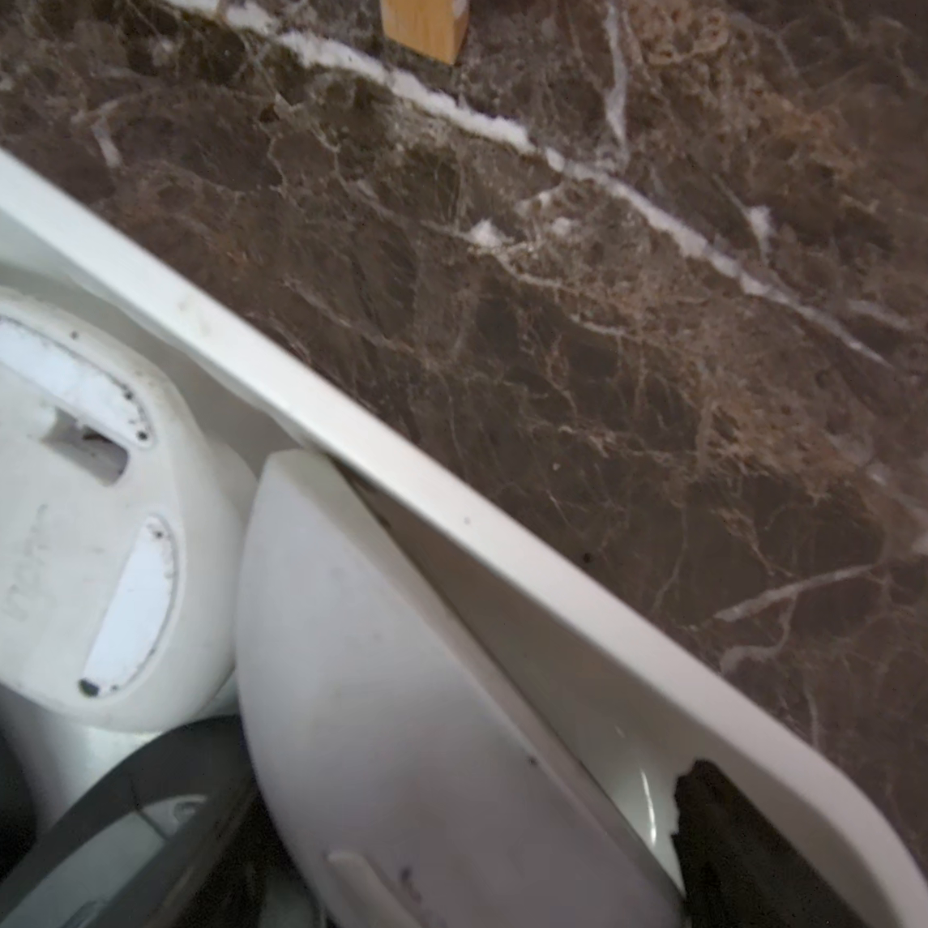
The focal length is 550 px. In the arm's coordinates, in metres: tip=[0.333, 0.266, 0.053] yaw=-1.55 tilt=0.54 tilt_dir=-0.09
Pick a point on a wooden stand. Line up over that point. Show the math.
Wooden stand: pixel (442, 33)
Going straight down, the gripper lands at: (458, 718)
Offset right in the picture ≈ -0.005 m
Offset up in the picture ≈ 0.153 m
Picture right, in the arm's axes = (cos(yaw), sin(yaw)) = (cos(-1.55), sin(-1.55)) = (0.021, -1.000)
Picture up, in the arm's axes = (-sin(yaw), cos(yaw)) = (1.000, 0.021)
Move = offset right · picture right + offset up · picture up = -0.005 · (0.021, -1.000) + 0.153 · (1.000, 0.021) = (0.153, 0.008) m
Goal = tip + move = (0.333, 0.266) + (0.153, 0.008) = (0.486, 0.274) m
Distance to move = √(0.153² + 0.008²) = 0.153 m
Lined up before the move (within 0.02 m)? 0.153 ≥ 0.02, so no
